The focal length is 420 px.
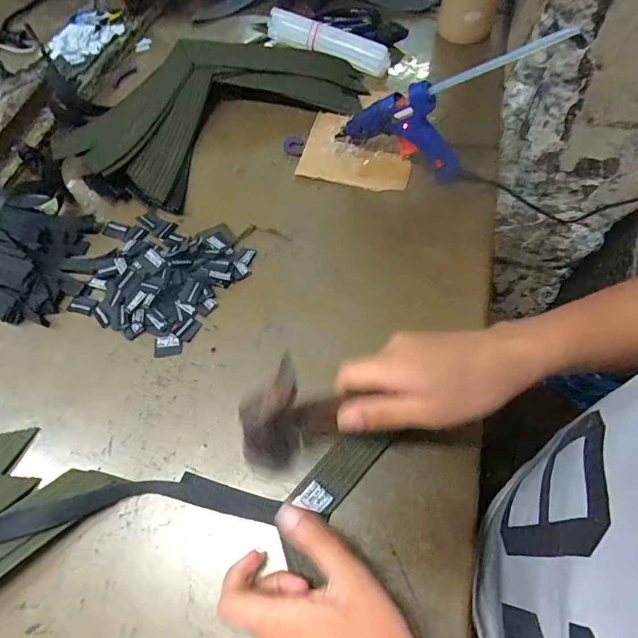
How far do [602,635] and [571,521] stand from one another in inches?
2.22

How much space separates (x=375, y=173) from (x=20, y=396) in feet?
1.373

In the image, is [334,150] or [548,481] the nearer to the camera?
[548,481]

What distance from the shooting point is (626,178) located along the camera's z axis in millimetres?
526

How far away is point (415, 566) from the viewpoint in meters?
0.298

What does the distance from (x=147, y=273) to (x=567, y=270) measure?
672 mm

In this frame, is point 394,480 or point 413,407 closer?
point 413,407

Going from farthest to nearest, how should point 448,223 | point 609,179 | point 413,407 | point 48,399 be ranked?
point 609,179 → point 448,223 → point 48,399 → point 413,407

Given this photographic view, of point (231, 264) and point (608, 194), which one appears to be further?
point (608, 194)

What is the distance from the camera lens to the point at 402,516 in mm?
314

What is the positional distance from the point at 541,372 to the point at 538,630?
0.156m

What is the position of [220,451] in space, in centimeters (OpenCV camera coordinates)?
(-8.0, 10.8, 34.0)

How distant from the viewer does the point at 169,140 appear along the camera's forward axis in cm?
49.3

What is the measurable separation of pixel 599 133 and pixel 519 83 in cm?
11.9

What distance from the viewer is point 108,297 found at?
1.334ft

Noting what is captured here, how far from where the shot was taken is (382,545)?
1.000 feet

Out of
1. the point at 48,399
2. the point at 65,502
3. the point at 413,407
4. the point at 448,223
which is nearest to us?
the point at 413,407

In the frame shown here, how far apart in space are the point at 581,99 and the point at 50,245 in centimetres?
59.2

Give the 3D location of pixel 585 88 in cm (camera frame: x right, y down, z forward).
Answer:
(28.9, -24.9, 45.3)

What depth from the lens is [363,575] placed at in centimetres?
25.5

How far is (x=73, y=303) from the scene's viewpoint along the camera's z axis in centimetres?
41.0

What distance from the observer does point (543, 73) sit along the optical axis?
487 mm

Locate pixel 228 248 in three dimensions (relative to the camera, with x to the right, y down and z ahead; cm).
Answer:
(-9.4, -7.3, 43.6)
